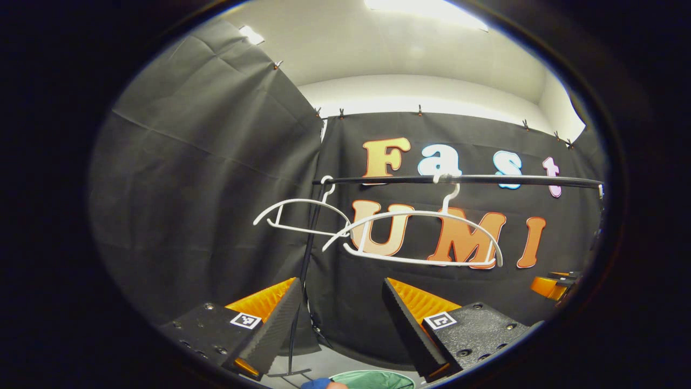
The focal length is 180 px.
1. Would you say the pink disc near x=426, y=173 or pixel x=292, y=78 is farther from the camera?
I can't find the pink disc in this picture.
